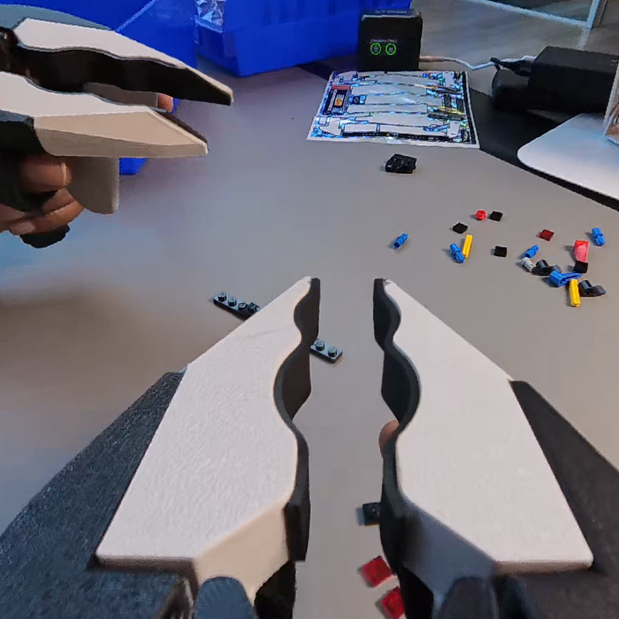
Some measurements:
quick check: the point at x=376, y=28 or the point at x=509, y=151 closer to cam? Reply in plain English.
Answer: That would be the point at x=509, y=151.
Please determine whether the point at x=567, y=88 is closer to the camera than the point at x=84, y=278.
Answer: nope
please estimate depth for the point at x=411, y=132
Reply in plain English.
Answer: The camera is 467 millimeters from the point at x=411, y=132.
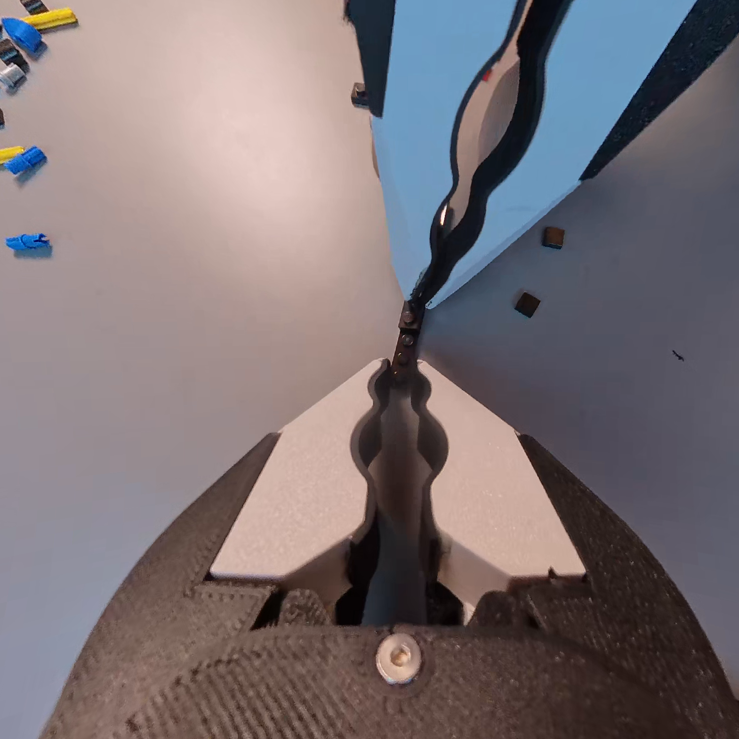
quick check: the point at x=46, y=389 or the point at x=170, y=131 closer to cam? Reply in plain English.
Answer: That would be the point at x=46, y=389.
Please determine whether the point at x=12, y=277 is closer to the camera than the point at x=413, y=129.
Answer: nope
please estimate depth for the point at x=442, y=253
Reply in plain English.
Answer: The camera is 135 millimeters from the point at x=442, y=253.
